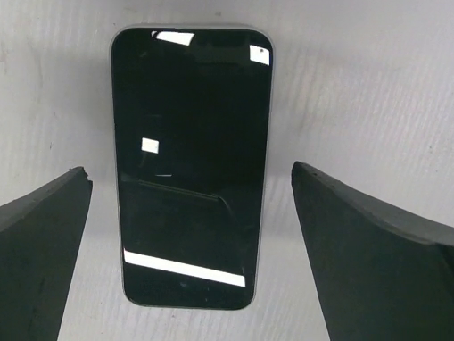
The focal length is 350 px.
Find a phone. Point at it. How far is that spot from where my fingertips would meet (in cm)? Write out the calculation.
Where the fingertips would meet: at (190, 172), depth ≈ 14.9 cm
Phone: at (191, 171), depth ≈ 16.7 cm
Forward = object depth - fingertip depth = 16.7 - 14.9 = 1.8 cm
Right of the fingertips ≈ 0.0 cm
Down from the fingertips ≈ 0.2 cm
Straight-line distance = sqrt(forward^2 + right^2 + down^2) = sqrt(1.8^2 + 0.0^2 + 0.2^2) = 1.8 cm
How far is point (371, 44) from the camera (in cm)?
15.4
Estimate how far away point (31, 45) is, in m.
0.16
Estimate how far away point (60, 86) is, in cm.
16.2
